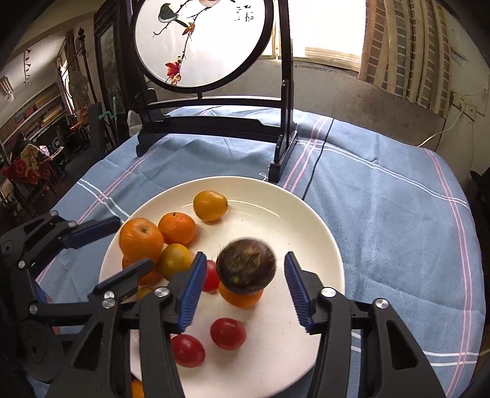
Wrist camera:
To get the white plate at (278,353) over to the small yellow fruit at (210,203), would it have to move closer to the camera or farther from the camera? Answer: farther
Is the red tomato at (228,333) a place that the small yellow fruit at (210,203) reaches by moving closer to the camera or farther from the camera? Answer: closer
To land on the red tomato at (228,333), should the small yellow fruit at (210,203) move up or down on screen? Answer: down
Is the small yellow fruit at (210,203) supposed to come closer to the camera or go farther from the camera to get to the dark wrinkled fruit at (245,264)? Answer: closer
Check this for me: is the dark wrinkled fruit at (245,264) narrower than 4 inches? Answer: yes
